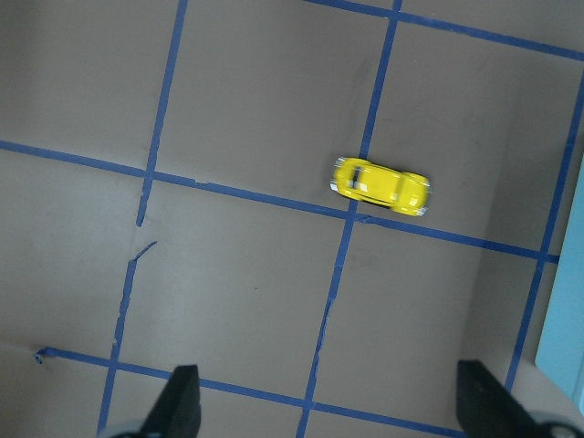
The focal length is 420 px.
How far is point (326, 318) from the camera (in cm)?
52.1
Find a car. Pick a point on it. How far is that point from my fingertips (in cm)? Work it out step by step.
Where the fingertips would meet: pixel (326, 374), depth: about 16.0 cm
Car: pixel (359, 180), depth: about 49.1 cm
Forward = object depth - fingertip depth = 49.1 - 16.0 = 33.1 cm
Right of the fingertips: about 6.2 cm
Down from the fingertips: about -10.2 cm
Straight-line distance = sqrt(forward^2 + right^2 + down^2) = sqrt(33.1^2 + 6.2^2 + (-10.2)^2) = 35.2 cm
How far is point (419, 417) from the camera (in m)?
0.531
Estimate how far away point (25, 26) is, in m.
0.493
